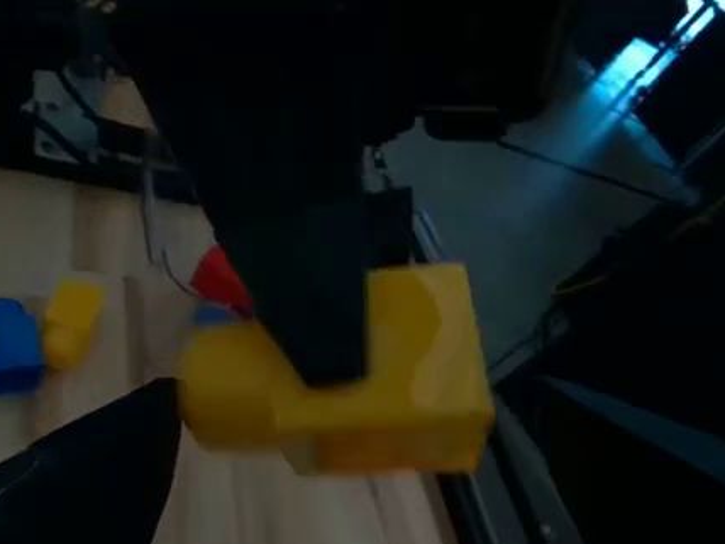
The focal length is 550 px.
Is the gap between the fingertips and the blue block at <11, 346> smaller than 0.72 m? Yes.
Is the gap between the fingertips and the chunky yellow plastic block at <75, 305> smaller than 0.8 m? Yes.
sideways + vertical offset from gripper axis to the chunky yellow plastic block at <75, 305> Left: 0.176 m, then down: 0.078 m.
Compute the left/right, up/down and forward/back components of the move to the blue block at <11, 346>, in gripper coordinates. Left: 0.198 m, then down: 0.087 m, then forward: 0.214 m.
